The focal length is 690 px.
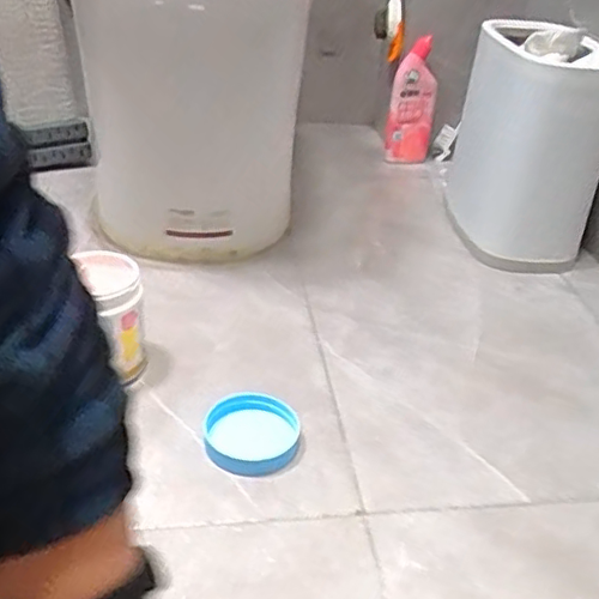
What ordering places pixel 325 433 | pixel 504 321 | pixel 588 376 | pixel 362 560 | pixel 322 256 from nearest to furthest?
pixel 362 560 < pixel 325 433 < pixel 588 376 < pixel 504 321 < pixel 322 256

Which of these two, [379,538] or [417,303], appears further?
[417,303]

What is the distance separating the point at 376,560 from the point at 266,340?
305 millimetres

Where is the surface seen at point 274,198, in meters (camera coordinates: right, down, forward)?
(-0.035, -0.143, 0.970)

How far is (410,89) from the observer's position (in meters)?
1.162

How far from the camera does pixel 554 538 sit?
24.39 inches

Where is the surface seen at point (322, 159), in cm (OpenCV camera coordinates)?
(4.3, -25.9, 127.4)

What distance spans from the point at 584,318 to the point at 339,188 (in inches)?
19.81

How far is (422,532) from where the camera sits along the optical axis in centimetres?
61.9

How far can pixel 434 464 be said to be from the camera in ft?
2.263

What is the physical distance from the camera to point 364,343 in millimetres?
846

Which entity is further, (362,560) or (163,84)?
(163,84)

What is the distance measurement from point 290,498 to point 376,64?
2.689 feet

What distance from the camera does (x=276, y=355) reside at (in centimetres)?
79.9

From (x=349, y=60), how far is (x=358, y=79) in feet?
0.121

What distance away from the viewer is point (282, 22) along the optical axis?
0.756m

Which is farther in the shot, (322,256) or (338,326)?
(322,256)

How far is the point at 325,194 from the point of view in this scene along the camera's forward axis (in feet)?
3.993

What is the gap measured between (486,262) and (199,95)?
18.63 inches

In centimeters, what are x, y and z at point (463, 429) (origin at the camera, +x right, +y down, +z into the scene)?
(17.3, 13.8, 73.2)

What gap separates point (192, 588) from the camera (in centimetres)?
55.9

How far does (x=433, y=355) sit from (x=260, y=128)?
37.2cm

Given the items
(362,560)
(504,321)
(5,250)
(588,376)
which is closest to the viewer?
(5,250)
